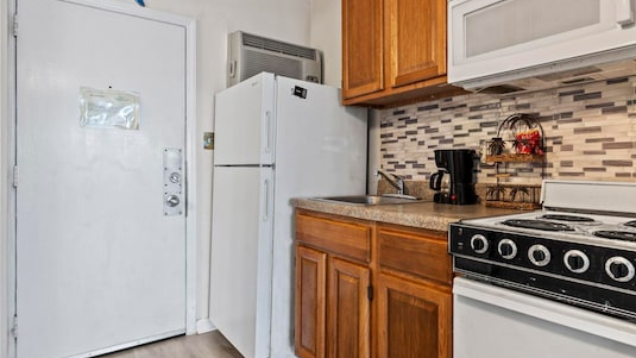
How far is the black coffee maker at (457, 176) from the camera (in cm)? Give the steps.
Edge pixels: (453, 148), (453, 204)
True size ~ 26.6 cm
Size in pixels = 204 - 148 = 56 px
Focal length ~ 400 px
Depth = focal length * true size / size in pixels = 400 * 26.6 / 56 = 190.0 cm
